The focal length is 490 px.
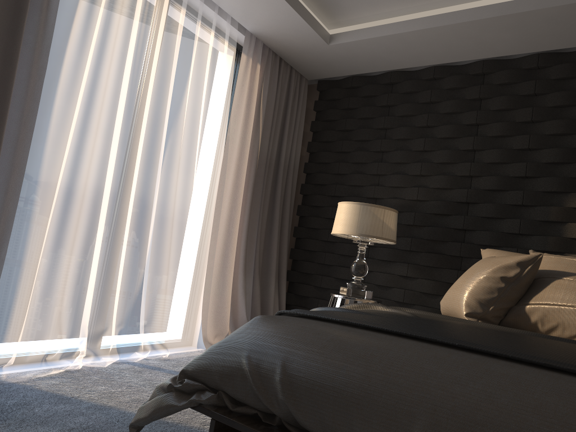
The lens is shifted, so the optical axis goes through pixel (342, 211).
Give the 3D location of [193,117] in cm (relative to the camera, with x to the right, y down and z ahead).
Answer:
(-104, -66, 348)

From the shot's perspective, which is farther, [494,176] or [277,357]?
[494,176]

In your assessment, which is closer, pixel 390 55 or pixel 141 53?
pixel 141 53

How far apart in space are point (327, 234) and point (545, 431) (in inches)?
127

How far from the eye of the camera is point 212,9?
139 inches

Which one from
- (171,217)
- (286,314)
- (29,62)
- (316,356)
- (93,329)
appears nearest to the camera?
(316,356)

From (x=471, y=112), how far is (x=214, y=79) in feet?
6.33

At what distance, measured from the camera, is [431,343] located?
1564 mm

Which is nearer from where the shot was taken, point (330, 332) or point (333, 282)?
point (330, 332)

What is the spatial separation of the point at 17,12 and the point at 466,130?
2.85 m

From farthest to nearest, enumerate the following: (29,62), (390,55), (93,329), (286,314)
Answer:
(390,55) > (93,329) > (29,62) > (286,314)

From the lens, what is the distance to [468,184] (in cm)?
367

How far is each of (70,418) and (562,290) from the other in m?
2.18

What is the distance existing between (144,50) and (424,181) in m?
2.18

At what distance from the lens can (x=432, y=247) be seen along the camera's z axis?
3734 mm

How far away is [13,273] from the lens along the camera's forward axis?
8.05 feet

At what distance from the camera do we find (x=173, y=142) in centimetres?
332

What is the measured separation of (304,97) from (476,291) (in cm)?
296

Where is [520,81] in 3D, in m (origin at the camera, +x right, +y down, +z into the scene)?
(1.28, -0.93, 3.56)

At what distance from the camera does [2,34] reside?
88.7 inches

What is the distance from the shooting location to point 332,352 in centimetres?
153

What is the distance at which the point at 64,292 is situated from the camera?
2.73 m

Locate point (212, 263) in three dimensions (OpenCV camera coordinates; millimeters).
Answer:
(-986, 397, 3747)
